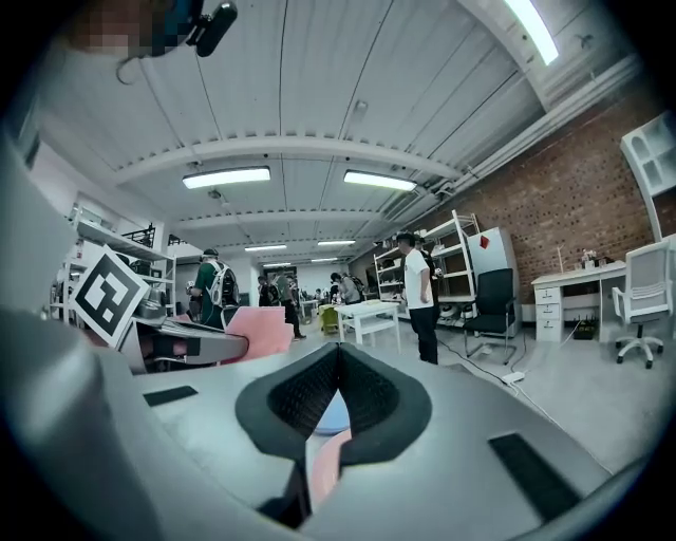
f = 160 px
Comparing how far pixel [425, 193] and pixel [248, 244] are from the camera, the nearer is pixel [425, 193].
The range offset of pixel [352, 206] beyond pixel [453, 238] is 0.84 m.
The 3D distance between pixel [344, 254] and pixel [453, 238] comes to 3.45 m.
